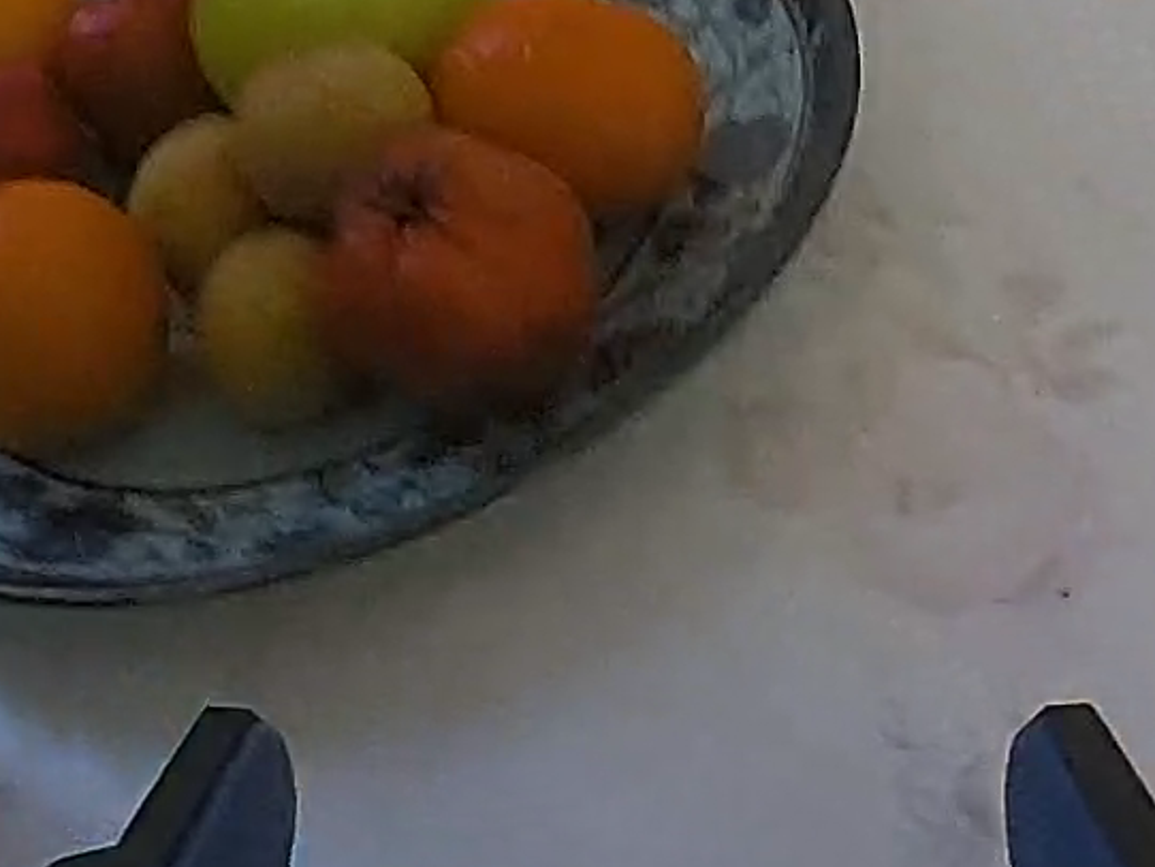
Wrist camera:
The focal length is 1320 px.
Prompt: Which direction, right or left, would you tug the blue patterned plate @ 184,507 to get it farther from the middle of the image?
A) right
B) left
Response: B)

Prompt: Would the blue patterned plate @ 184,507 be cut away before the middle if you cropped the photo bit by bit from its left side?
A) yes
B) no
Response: A)

